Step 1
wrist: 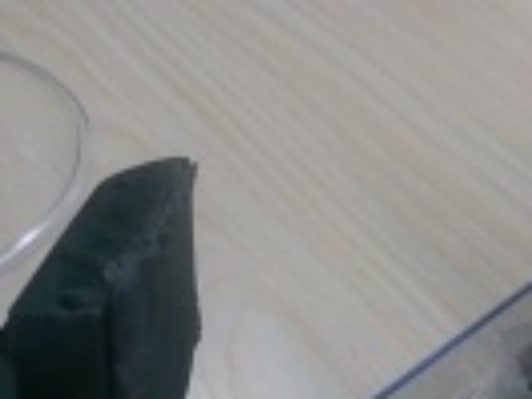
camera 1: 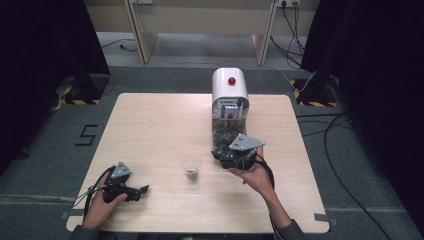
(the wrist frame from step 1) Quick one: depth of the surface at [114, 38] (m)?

approximately 0.340 metres

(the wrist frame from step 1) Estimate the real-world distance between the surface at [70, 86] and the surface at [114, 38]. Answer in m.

approximately 0.032 metres

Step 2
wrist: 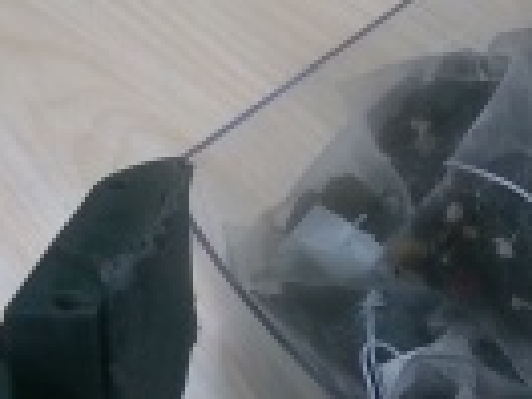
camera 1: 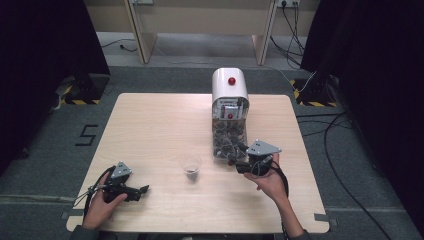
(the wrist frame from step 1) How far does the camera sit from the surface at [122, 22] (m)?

approximately 0.349 metres

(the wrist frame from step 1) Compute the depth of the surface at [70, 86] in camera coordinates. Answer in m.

approximately 0.319 metres

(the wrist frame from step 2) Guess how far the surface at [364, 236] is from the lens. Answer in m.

approximately 0.192 metres

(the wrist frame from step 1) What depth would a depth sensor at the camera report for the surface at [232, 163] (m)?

approximately 0.295 metres

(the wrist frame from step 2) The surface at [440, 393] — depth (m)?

approximately 0.164 metres

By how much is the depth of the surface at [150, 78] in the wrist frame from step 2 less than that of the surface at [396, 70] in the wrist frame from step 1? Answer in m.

0.050 metres

